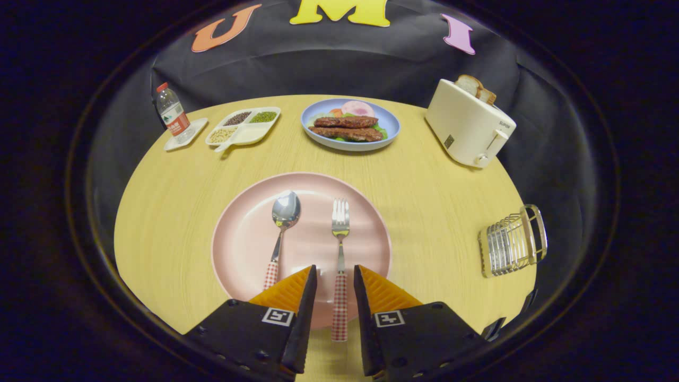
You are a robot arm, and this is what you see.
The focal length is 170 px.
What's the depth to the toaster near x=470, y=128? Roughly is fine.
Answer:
~237 millimetres
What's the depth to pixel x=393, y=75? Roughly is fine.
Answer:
~456 millimetres
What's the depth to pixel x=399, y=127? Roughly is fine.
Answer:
~317 millimetres
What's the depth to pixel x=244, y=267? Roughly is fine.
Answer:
~153 millimetres
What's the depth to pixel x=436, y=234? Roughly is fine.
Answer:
~217 millimetres
